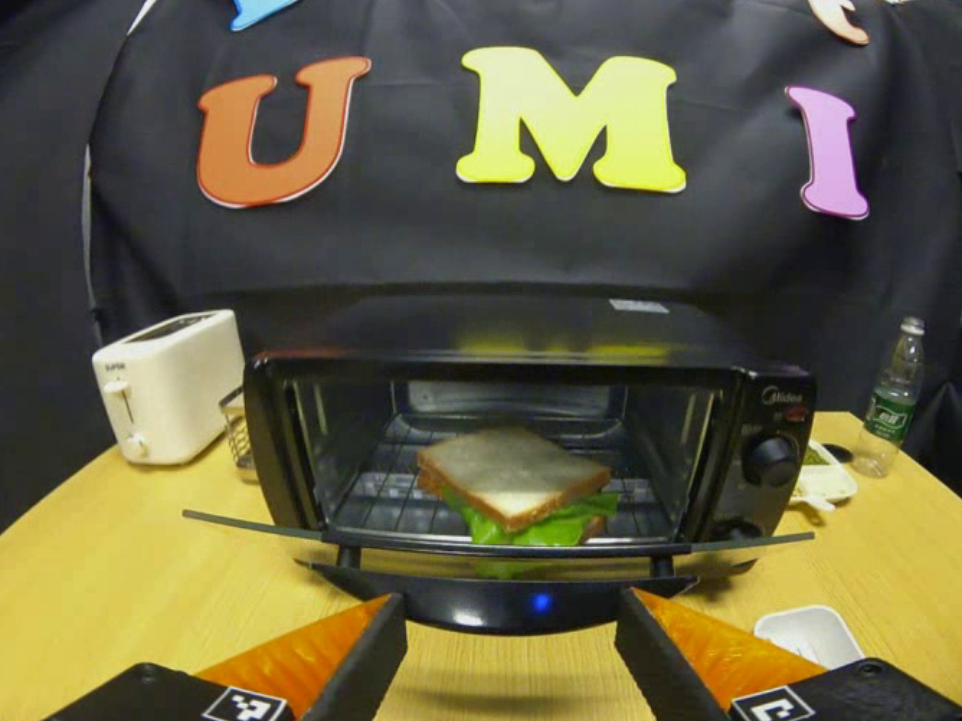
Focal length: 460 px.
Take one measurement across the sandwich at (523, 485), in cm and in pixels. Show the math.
True size ~ 13.6 cm
Endpoints: (418, 485), (605, 485)
Size in the image = 605 - 418 = 187 px
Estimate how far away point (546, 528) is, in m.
0.282
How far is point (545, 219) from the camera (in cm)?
56.6
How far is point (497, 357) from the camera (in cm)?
21.8
